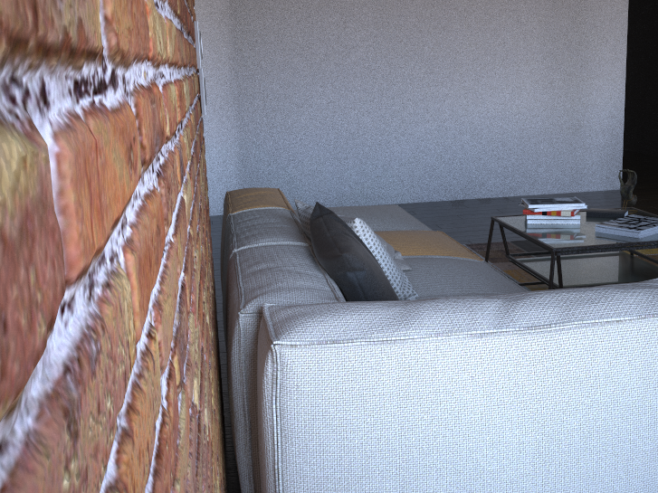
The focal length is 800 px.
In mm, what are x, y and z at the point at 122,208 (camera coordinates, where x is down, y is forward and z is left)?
(-16, 341, 88)

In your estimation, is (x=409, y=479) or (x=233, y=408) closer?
(x=409, y=479)

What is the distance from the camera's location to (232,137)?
666 cm

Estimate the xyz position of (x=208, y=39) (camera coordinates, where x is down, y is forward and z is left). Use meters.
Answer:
(-1.68, 6.46, 0.98)

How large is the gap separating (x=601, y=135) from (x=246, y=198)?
15.1 feet

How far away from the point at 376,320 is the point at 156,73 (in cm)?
113

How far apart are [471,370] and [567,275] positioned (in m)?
2.21

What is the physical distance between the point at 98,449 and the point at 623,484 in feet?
5.69

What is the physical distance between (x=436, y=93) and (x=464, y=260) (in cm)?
374

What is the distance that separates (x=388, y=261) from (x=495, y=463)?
1007 mm

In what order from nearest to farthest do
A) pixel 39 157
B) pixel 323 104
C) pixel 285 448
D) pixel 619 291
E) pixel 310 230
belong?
pixel 39 157 → pixel 285 448 → pixel 619 291 → pixel 310 230 → pixel 323 104

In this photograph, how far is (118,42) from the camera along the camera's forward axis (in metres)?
0.37

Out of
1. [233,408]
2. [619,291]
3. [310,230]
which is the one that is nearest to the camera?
[619,291]

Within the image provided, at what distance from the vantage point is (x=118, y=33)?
1.20 feet

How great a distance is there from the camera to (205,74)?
6517mm

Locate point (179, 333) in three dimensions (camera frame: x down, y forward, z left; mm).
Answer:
(72, 664, 124)

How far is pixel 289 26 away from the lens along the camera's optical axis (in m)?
6.53

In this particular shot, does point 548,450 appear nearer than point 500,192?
Yes

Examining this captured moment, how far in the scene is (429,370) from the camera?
168 centimetres

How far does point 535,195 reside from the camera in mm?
7091

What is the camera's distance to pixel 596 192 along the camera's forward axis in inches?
281

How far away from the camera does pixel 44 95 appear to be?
22 centimetres

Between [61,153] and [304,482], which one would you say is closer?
[61,153]
